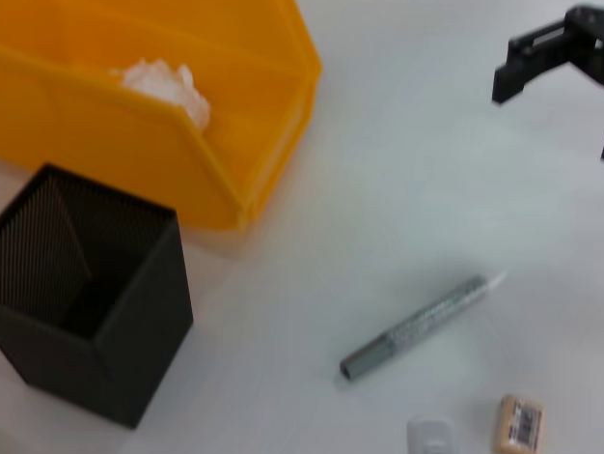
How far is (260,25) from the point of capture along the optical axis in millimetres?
393

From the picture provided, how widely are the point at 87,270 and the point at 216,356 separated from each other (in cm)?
9.1

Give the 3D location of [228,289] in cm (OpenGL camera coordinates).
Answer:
(-4.7, -4.0, -37.4)

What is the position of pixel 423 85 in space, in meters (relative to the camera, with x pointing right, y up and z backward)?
(0.103, 0.120, -0.504)

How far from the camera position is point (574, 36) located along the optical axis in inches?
11.75

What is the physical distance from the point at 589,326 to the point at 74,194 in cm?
31.6

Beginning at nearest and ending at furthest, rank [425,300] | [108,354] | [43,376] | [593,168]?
[108,354] → [43,376] → [425,300] → [593,168]

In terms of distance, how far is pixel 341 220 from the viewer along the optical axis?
413 mm

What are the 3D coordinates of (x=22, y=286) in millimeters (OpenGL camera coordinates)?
(-140, -30, -295)

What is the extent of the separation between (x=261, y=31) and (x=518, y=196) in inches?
8.64

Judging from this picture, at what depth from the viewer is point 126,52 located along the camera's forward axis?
0.45 m

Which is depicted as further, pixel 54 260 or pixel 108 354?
pixel 54 260

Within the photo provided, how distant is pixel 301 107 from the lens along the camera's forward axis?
1.322ft

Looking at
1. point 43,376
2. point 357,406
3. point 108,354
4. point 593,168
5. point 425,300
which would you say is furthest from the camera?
point 593,168

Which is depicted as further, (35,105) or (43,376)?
(35,105)

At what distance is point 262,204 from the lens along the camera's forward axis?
37.7 cm

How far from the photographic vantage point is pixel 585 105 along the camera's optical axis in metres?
0.50

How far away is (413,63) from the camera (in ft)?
1.71

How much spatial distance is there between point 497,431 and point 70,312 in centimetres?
25.0

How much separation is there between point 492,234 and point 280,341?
0.17m

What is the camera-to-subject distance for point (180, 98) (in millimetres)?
412

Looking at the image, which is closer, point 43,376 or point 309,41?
point 43,376

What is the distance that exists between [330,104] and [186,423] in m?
0.28
